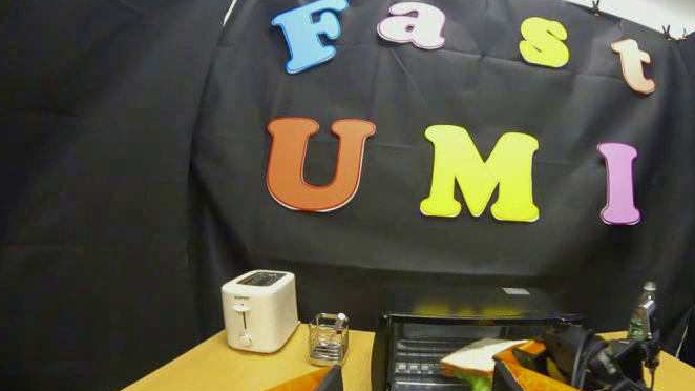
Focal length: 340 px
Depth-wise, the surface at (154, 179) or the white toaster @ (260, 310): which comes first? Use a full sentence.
Measured from the camera, the closer of the surface at (154, 179) and the white toaster @ (260, 310) is the white toaster @ (260, 310).
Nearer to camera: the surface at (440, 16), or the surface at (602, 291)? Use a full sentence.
Of the surface at (440, 16) and the surface at (602, 291), the shallower in depth is the surface at (602, 291).
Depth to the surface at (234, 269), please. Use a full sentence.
From the lens, the surface at (234, 269) is about 90.5 cm away.
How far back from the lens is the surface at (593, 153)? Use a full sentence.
From the lens, the surface at (593, 153) is about 75.6 cm away.
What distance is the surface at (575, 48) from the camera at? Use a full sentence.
The camera is separated from the surface at (575, 48) by 82.4 cm.
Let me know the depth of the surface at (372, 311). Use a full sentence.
From where the picture was taken, the surface at (372, 311) is about 79.4 cm away.
